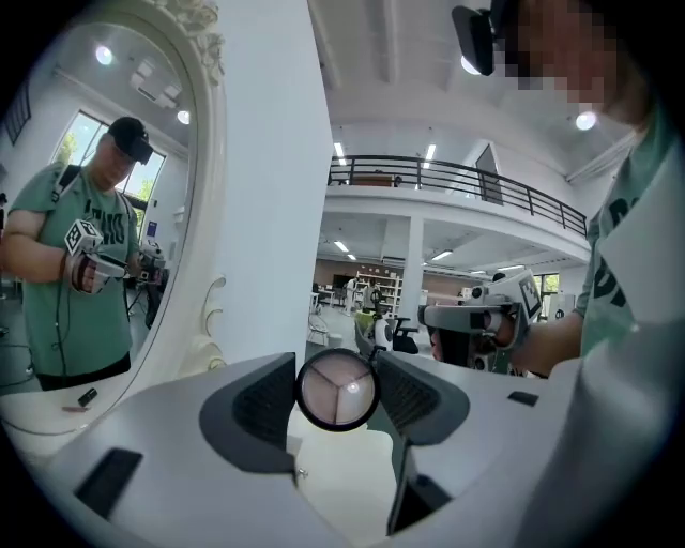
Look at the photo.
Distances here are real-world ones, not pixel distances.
How far is it from the spot at pixel column 426, row 140 over to the spot at pixel column 258, row 336?
=> 519 centimeters
For this image, determine the depth of the spot at pixel column 364, row 140.
=> 368 centimeters
camera to the spot at pixel column 346, row 199 distance pls
=> 252 centimeters
Hey, which is nearer the camera, the spot at pixel column 462, row 148 or the spot at pixel column 295, row 200?
=> the spot at pixel column 295, row 200
Compare the spot at pixel column 402, row 134 with the spot at pixel column 258, row 336: which one is closer to the camera?
=> the spot at pixel column 258, row 336
